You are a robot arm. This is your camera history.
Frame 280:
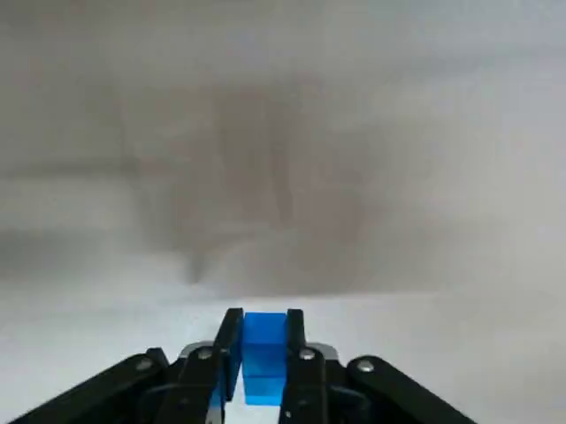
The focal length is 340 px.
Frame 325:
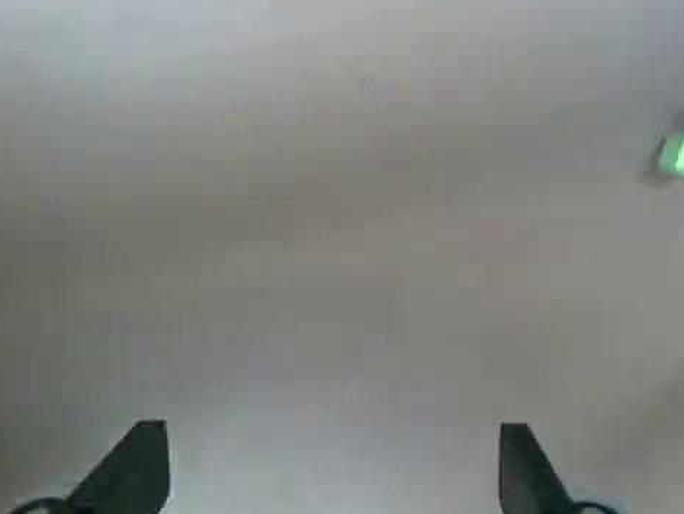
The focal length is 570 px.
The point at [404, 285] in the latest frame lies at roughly 38.1 centimetres from the camera.
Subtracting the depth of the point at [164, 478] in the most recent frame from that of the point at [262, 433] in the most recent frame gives 25.5 centimetres.
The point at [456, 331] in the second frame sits 39.1 centimetres from the camera.
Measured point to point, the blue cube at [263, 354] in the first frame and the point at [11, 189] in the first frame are 16.1 centimetres apart.
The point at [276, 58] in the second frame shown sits 34.6 centimetres from the camera.
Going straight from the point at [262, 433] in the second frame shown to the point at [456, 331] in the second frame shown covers 15.3 centimetres.
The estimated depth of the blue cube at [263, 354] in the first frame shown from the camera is 13.3 centimetres.
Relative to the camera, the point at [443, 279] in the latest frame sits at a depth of 38.2 centimetres.
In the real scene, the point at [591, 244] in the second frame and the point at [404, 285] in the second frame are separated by 13.5 centimetres, point to point.
